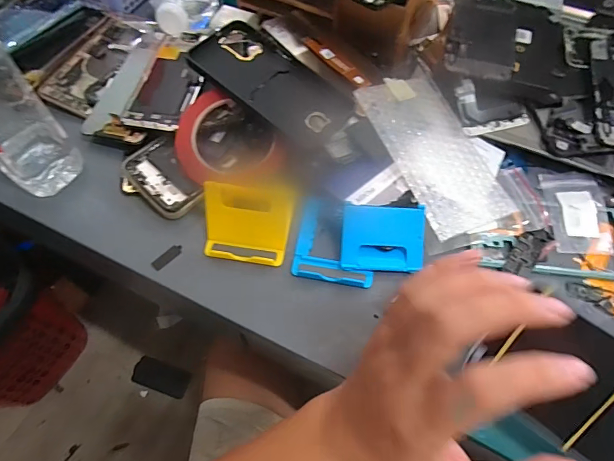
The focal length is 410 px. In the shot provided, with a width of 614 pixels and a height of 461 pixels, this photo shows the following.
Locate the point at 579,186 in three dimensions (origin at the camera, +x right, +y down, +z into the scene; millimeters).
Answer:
(268, -43, 399)

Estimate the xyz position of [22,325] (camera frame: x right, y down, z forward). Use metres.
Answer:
(-0.540, 0.180, 0.769)

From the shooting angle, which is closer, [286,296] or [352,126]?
[286,296]

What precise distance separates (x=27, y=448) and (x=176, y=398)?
1.077ft

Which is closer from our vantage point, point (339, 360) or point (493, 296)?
point (493, 296)

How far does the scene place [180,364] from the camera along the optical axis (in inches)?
39.52

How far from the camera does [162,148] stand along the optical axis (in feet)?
1.324

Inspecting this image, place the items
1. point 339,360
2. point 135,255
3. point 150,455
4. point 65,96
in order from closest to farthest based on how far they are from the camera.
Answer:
point 339,360 → point 135,255 → point 65,96 → point 150,455

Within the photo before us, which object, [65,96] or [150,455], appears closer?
[65,96]

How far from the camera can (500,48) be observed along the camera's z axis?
1.404ft

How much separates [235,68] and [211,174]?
0.368 feet

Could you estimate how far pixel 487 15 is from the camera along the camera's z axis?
0.459m

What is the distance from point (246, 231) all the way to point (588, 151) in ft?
1.108

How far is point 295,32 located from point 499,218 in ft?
0.948

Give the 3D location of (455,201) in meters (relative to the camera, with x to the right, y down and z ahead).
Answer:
(0.134, -0.026, 0.367)

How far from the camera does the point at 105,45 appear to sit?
476 millimetres

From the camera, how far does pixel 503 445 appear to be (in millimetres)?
279

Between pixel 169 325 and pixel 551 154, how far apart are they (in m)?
0.919

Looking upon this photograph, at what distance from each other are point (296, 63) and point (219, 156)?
125mm

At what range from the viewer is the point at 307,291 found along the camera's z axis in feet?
1.146

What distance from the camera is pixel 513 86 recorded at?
417 millimetres

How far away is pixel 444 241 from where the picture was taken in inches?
13.93

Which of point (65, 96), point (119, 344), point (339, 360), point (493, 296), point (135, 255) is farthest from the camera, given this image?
point (119, 344)
